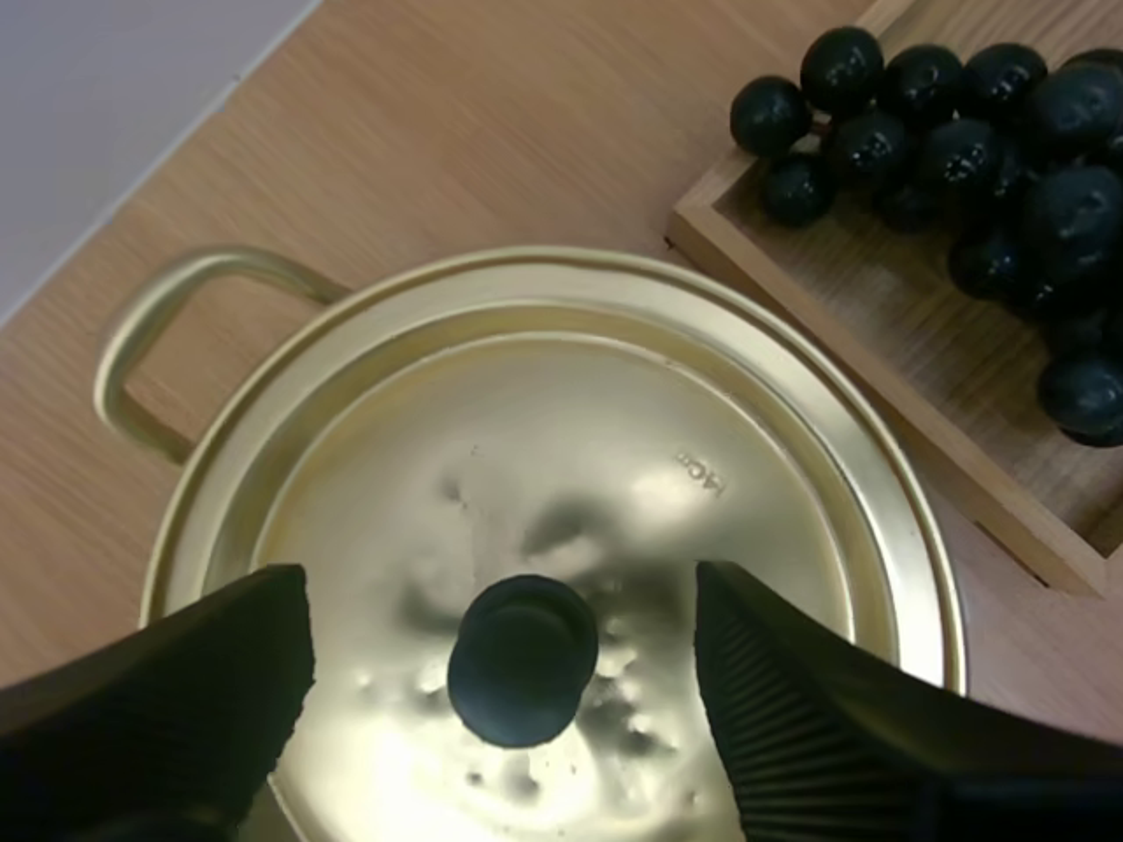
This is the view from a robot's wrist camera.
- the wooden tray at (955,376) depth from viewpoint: 20 cm.
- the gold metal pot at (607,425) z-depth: 15 cm.
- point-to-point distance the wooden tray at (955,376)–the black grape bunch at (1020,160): 6 cm.
